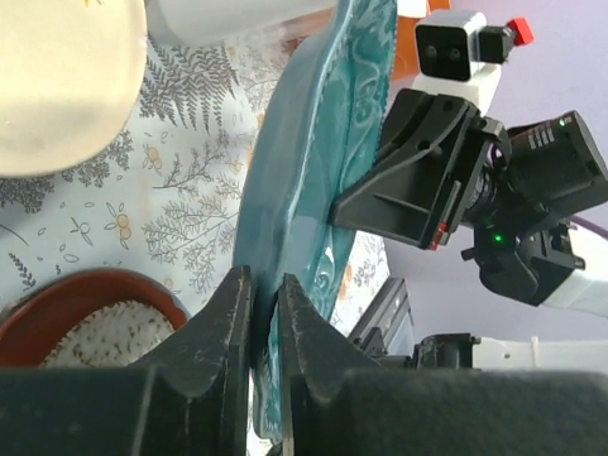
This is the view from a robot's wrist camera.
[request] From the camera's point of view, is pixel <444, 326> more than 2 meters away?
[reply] no
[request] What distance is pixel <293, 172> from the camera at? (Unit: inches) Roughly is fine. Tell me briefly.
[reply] Pixel <293, 172> lies at roughly 6 inches from the camera.
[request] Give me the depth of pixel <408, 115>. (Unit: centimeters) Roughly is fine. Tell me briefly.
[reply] In camera coordinates, pixel <408, 115> has a depth of 33 centimeters.
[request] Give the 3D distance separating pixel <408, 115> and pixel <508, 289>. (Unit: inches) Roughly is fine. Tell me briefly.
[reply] The Euclidean distance from pixel <408, 115> to pixel <508, 289> measures 7 inches.
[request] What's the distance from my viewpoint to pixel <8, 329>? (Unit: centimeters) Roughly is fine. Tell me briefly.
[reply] The depth of pixel <8, 329> is 20 centimeters.
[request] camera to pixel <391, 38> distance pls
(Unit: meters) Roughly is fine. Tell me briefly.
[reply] From the lens, pixel <391, 38> is about 0.23 meters away.
